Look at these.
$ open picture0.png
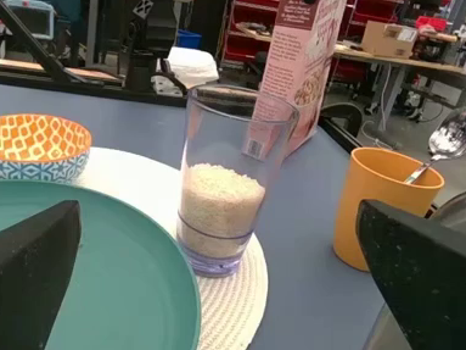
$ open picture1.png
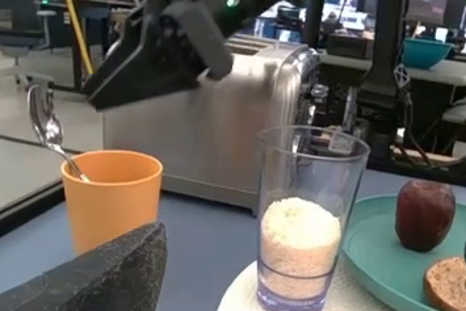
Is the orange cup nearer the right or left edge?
Left.
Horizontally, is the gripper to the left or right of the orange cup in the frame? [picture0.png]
Left.
